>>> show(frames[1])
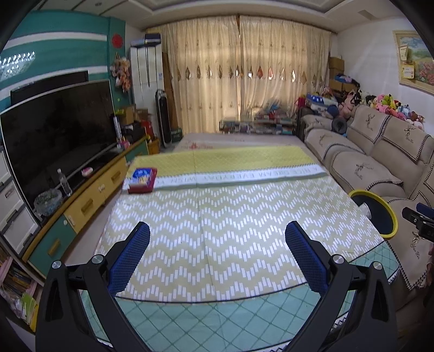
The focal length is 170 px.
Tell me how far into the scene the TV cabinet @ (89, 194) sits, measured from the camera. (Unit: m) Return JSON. {"value_m": 1.17}
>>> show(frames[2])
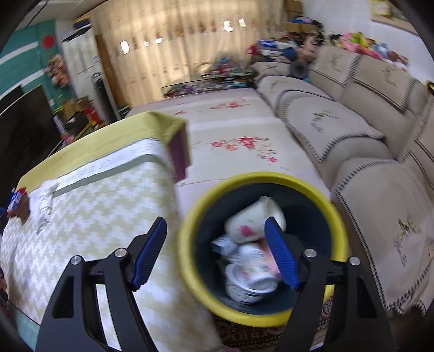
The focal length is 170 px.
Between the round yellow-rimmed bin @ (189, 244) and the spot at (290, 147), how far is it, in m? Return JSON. {"value_m": 1.05}
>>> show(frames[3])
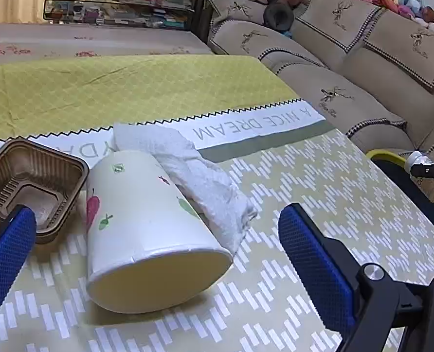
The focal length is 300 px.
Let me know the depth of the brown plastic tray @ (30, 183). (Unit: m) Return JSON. {"value_m": 0.19}
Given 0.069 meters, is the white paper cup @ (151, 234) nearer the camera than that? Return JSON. {"value": false}
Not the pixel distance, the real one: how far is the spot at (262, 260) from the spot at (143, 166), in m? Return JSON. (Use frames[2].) {"value_m": 0.24}
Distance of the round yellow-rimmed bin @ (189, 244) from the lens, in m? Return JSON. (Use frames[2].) {"value_m": 0.21}
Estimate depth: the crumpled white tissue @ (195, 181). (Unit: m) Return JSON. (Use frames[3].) {"value_m": 0.22}
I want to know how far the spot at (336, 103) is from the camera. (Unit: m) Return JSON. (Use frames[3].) {"value_m": 1.24}
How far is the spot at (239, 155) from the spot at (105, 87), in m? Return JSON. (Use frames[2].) {"value_m": 2.16}
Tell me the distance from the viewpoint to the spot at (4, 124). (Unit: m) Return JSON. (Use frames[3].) {"value_m": 0.22}
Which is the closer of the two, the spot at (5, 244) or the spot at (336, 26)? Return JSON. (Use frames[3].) {"value": "spot at (5, 244)"}
